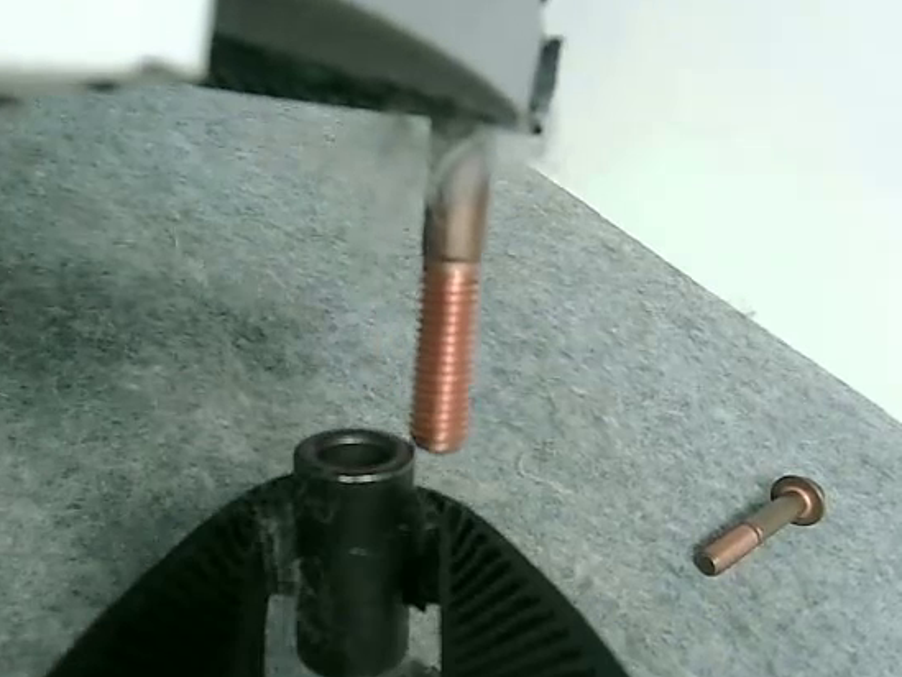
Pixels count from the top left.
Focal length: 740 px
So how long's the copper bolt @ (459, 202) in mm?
about 47mm
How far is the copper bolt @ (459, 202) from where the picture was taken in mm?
about 106mm
